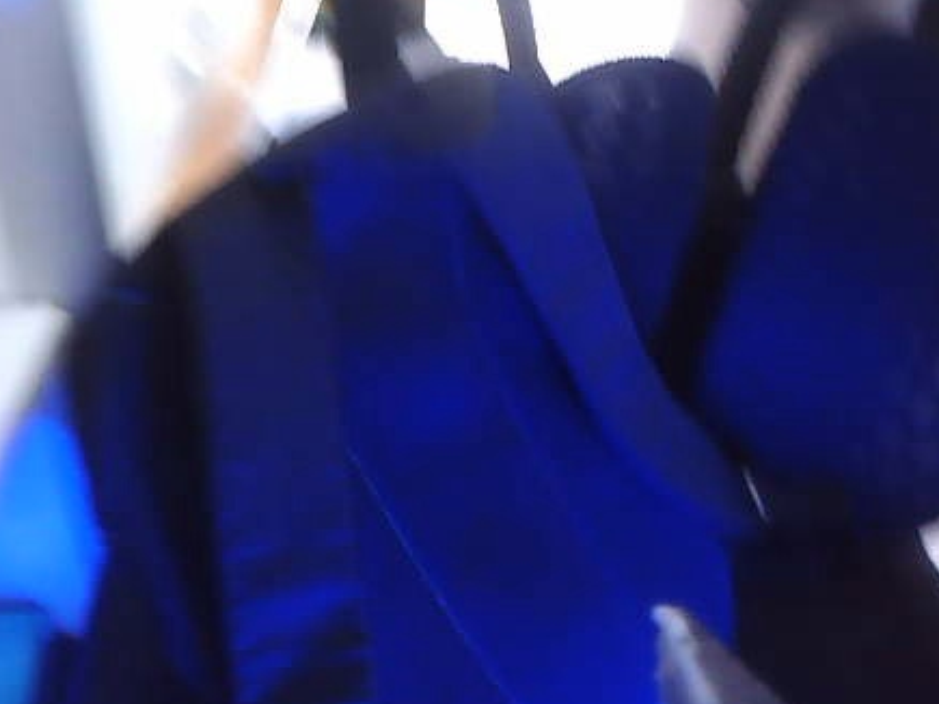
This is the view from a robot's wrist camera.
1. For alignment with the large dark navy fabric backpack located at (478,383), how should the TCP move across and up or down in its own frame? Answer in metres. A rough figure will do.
right: 0.06, down: 0.22
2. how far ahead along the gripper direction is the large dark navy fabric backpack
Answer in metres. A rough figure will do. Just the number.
0.34
